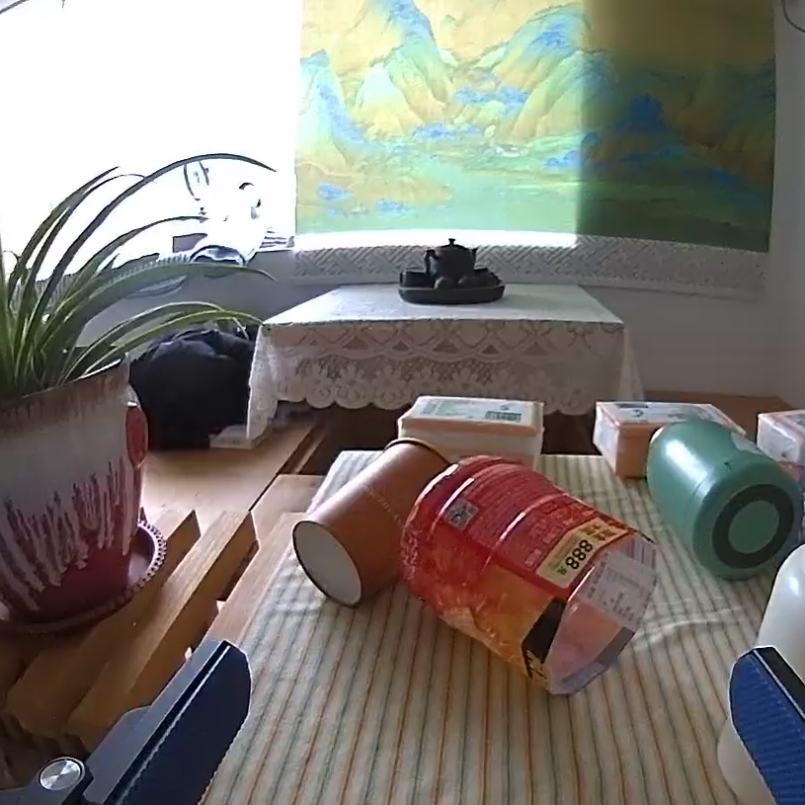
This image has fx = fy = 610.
Find the red-labelled container. Give the pixel, then the depth in cm. Answer: (528, 567), 24 centimeters
Give the pixel coordinates of a striped tablecloth. Answer: (449, 764)
